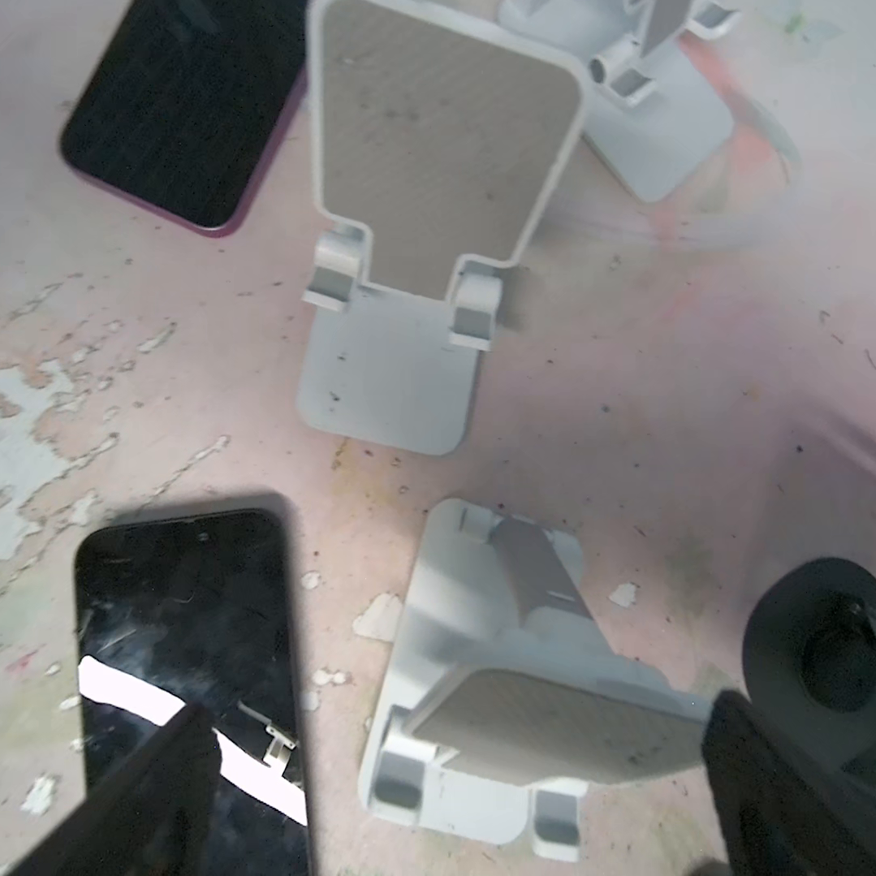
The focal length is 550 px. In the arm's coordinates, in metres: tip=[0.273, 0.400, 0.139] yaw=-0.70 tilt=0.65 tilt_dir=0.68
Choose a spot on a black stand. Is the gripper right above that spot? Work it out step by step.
Black stand: at (843, 662)
Where the gripper would land: (404, 604)
Offset right in the image ≈ 0.193 m
Offset up in the image ≈ -0.029 m
Image right, in the arm's axes = (cos(yaw), sin(yaw)) = (cos(-0.70), sin(-0.70)) = (0.765, -0.644)
Image up, in the arm's axes = (-sin(yaw), cos(yaw)) = (0.644, 0.765)
Move = offset right * image right + offset up * image up = 0.193 * (0.765, -0.644) + (-0.029) * (0.644, 0.765) = (0.129, -0.146) m
Target = tip + move = (0.273, 0.400) + (0.129, -0.146) = (0.402, 0.254) m
Distance to move = sqrt(0.129^2 + (-0.146)^2) = 0.195 m
Lined up (within 0.02 m)? 0.195 >= 0.02, so no
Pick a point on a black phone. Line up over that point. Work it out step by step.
Black phone: at (183, 662)
Where the gripper would land: (404, 604)
Offset right in the image ≈ -0.080 m
Offset up in the image ≈ -0.017 m
Image right, in the arm's axes = (cos(yaw), sin(yaw)) = (cos(-0.70), sin(-0.70)) = (0.765, -0.644)
Image up, in the arm's axes = (-sin(yaw), cos(yaw)) = (0.644, 0.765)
Move = offset right * image right + offset up * image up = -0.080 * (0.765, -0.644) + (-0.017) * (0.644, 0.765) = (-0.072, 0.039) m
Target = tip + move = (0.273, 0.400) + (-0.072, 0.039) = (0.201, 0.439) m
Distance to move = sqrt((-0.072)^2 + 0.039^2) = 0.082 m
Lined up already (within 0.02 m)? 0.082 >= 0.02, so no
